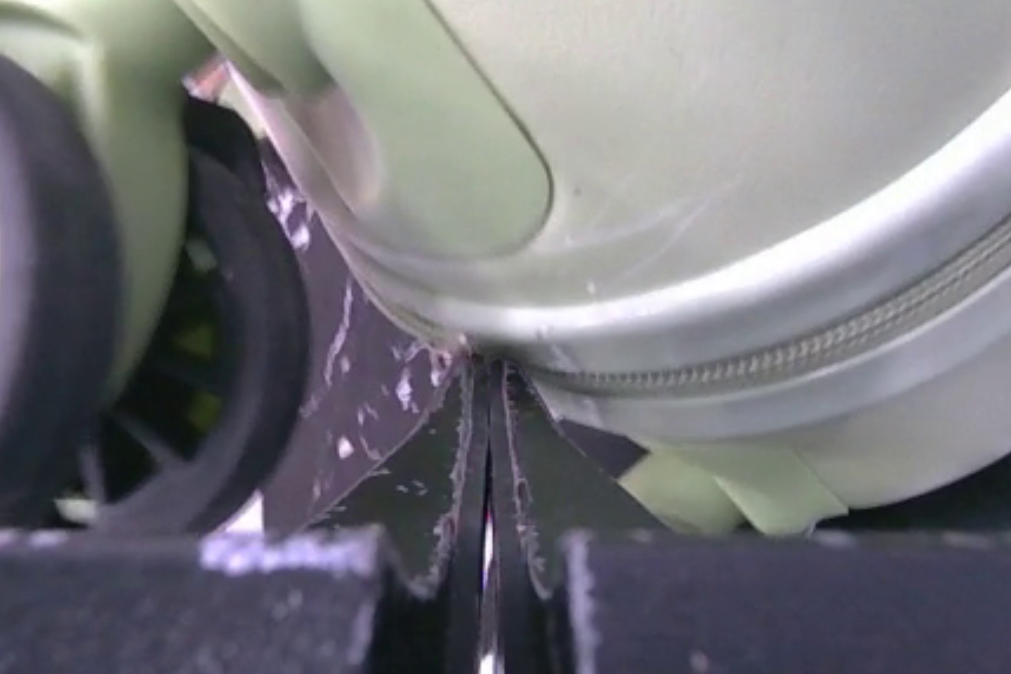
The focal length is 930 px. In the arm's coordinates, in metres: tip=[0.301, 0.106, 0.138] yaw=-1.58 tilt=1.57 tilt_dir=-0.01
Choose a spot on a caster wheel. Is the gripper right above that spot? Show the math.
Caster wheel: at (194, 437)
Spot straight below the gripper: (488, 380)
Offset right in the image ≈ -0.012 m
Offset up in the image ≈ -0.028 m
Image right, in the arm's axes = (cos(yaw), sin(yaw)) = (cos(-1.58), sin(-1.58)) = (-0.009, -1.000)
Image up, in the arm's axes = (-sin(yaw), cos(yaw)) = (1.000, -0.009)
Move = offset right · image right + offset up · image up = -0.012 · (-0.009, -1.000) + (-0.028) · (1.000, -0.009) = (-0.028, 0.012) m
Goal = tip + move = (0.301, 0.106) + (-0.028, 0.012) = (0.273, 0.118) m
Distance to move = √((-0.028)² + 0.012²) = 0.030 m
Lined up (within 0.02 m)? 0.030 ≥ 0.02, so no
